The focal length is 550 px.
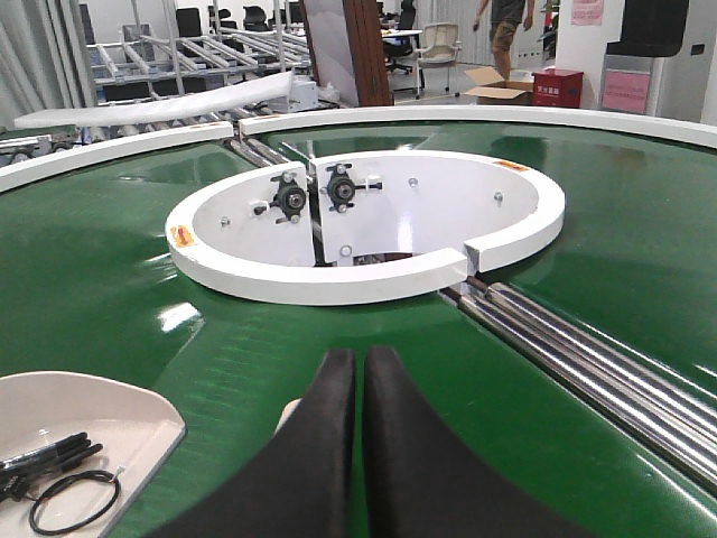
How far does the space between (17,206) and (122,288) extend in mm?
513

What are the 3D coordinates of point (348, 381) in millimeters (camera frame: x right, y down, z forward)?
(-2, 25, 107)

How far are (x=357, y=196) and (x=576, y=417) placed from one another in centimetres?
77.5

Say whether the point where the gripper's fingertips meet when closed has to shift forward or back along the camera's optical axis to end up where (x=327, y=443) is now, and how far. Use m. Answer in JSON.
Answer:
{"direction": "back", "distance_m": 0.035}

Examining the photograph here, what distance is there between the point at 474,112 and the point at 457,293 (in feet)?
3.476

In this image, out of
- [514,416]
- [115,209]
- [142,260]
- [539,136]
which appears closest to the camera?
[514,416]

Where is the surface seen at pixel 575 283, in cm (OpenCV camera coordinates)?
(27.0, 3.9, 69.9)

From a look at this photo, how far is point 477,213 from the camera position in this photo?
3.626 feet

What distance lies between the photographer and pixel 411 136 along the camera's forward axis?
1501mm

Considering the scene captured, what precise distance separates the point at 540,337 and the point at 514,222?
1.408ft

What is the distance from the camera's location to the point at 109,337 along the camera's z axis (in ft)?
2.096

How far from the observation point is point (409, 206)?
46.83 inches

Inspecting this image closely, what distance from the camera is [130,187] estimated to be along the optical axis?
3.860 ft

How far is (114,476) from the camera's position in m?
0.441

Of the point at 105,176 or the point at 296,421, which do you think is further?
the point at 105,176

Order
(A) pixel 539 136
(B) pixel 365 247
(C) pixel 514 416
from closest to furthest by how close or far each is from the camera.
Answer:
(C) pixel 514 416 → (B) pixel 365 247 → (A) pixel 539 136

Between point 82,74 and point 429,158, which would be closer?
point 429,158

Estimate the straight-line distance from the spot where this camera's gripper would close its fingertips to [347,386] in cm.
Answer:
1.6

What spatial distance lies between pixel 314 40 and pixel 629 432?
2191 millimetres

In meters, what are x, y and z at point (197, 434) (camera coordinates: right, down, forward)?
(-0.142, 0.159, 0.488)

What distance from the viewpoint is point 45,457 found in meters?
0.441

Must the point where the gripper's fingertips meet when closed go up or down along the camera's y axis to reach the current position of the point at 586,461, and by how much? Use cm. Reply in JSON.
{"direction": "down", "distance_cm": 13.3}

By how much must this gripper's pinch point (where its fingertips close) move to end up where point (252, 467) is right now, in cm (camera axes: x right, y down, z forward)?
(-1.6, 0.1, -3.9)

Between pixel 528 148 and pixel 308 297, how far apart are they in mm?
848

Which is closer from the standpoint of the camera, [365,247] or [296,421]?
[296,421]

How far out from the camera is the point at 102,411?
502 millimetres

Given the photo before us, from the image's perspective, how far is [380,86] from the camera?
6.888 ft
